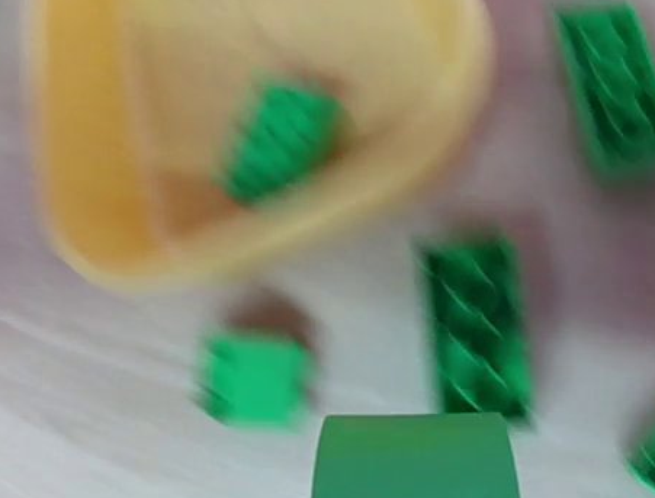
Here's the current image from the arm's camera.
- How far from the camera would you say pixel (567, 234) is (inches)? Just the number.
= 8.1
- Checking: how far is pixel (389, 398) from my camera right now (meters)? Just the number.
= 0.215
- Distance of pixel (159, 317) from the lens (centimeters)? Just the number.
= 25.2
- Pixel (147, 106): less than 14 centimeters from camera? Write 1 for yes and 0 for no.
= 0
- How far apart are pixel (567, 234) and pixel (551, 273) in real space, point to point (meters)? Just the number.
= 0.015
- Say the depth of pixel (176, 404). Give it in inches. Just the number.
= 9.5
